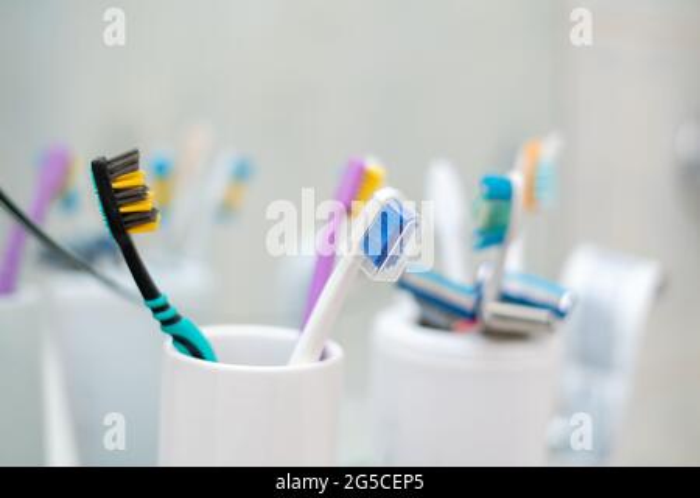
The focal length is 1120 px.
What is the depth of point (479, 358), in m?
0.543
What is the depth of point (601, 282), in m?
0.709
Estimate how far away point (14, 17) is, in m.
0.674
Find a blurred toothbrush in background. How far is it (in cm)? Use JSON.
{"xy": [350, 204], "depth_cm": 49.1}
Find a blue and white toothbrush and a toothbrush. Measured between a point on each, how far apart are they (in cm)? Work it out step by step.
Blue and white toothbrush: pixel (366, 256), depth: about 44.4 cm
Toothbrush: pixel (142, 220), depth: about 43.5 cm
Difference across the image: about 8.8 cm
Depth difference = 44.4 - 43.5 = 0.9 cm
Total distance = sqrt(difference across the image^2 + depth difference^2) = sqrt(8.8^2 + 0.9^2) = 8.8 cm
